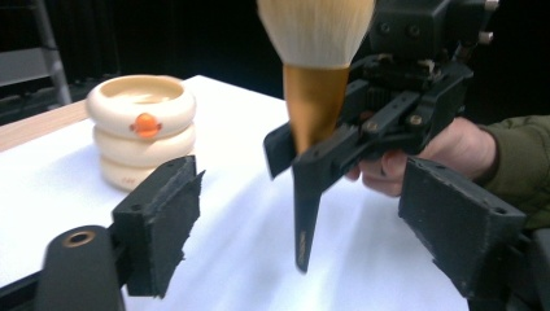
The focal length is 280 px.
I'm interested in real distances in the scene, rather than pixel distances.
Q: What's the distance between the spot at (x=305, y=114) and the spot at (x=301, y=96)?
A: 0.9 cm
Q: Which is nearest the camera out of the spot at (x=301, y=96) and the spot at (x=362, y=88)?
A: The spot at (x=301, y=96)
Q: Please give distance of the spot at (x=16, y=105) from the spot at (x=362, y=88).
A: 226.0 cm
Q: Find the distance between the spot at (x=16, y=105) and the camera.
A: 171.4 cm
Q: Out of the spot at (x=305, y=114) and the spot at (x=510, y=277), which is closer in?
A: The spot at (x=510, y=277)
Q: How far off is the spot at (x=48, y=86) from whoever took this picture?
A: 184.4 cm
